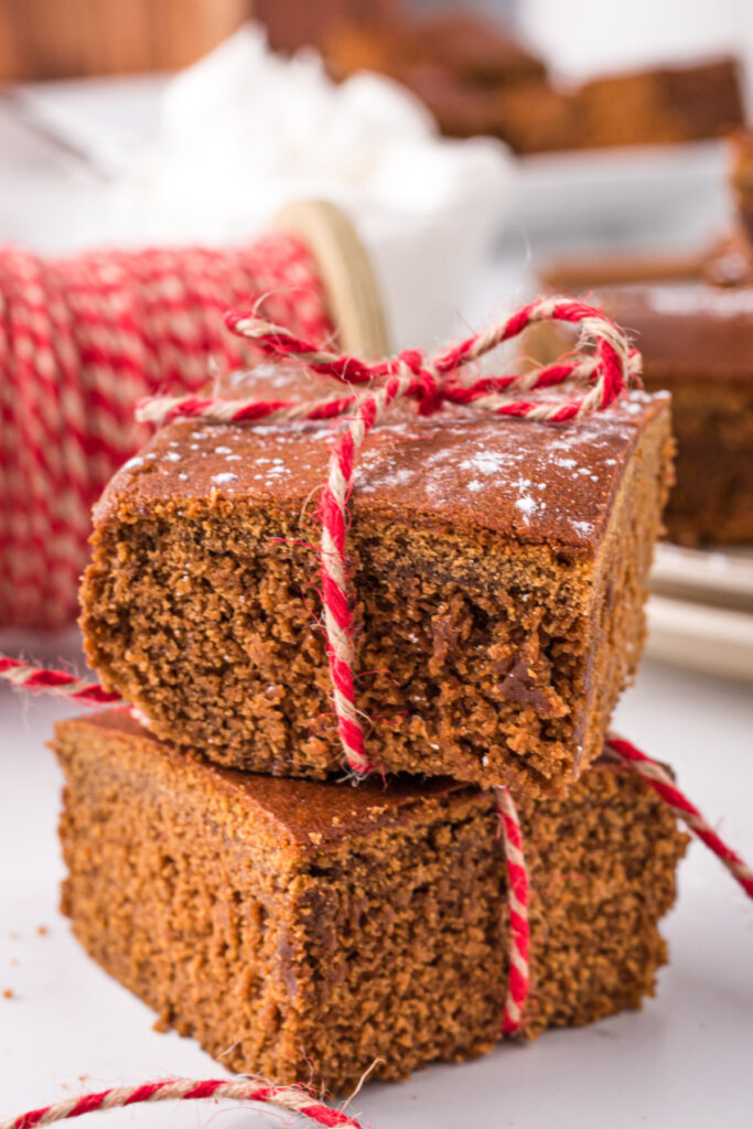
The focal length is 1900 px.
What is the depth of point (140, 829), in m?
0.225
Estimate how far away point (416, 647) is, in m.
0.203
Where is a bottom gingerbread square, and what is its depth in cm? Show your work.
Position in the image: (352, 904)
Endpoints: (67, 878), (659, 936)
Size in pixels = √((659 - 67)² + (936 - 878)²) = 595 px
Real size ≈ 6.7 cm
Depth = focal length × real size / size in pixels = 1900 × 6.7 / 595 = 21.4 cm
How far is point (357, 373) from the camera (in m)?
0.218
